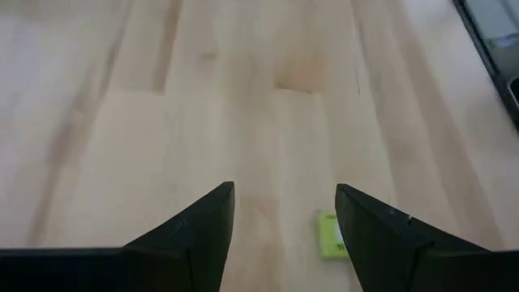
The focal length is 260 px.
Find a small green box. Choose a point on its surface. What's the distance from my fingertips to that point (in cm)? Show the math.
Where the fingertips would meet: pixel (285, 193), depth ≈ 11.0 cm
Small green box: pixel (329, 235), depth ≈ 16.2 cm
Forward = object depth - fingertip depth = 16.2 - 11.0 = 5.2 cm
Right of the fingertips ≈ 3.2 cm
Down from the fingertips ≈ 3.5 cm
Straight-line distance = sqrt(forward^2 + right^2 + down^2) = sqrt(5.2^2 + 3.2^2 + 3.5^2) = 7.0 cm
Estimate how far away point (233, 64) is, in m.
0.23
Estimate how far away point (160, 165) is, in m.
0.18
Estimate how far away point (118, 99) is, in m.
0.20
